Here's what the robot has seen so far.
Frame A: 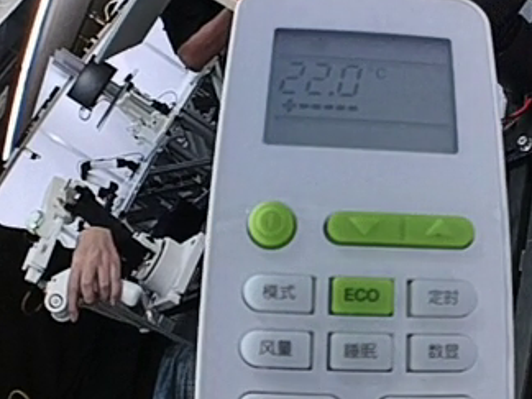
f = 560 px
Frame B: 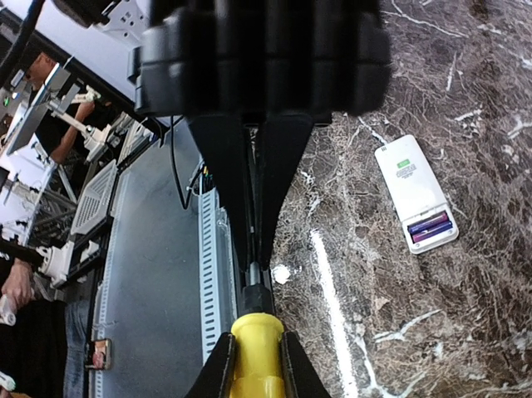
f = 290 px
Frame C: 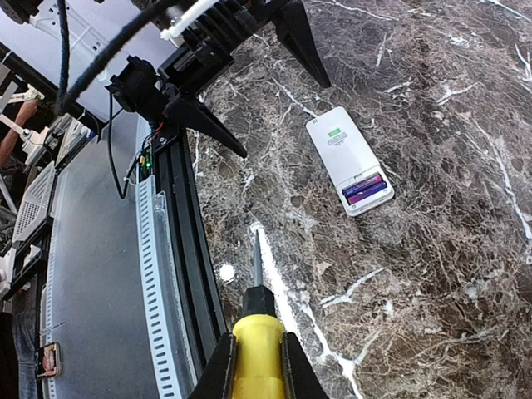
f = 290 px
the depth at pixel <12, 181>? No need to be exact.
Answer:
I'd say 2674 millimeters.
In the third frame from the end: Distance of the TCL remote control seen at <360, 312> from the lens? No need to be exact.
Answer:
Its depth is about 92 millimeters.
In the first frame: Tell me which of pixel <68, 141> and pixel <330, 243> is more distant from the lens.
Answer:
Probably pixel <68, 141>.
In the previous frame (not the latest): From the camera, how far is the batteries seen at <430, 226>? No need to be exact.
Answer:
The camera is 247 millimeters from the batteries seen at <430, 226>.
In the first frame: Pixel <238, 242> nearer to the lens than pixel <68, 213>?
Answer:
yes
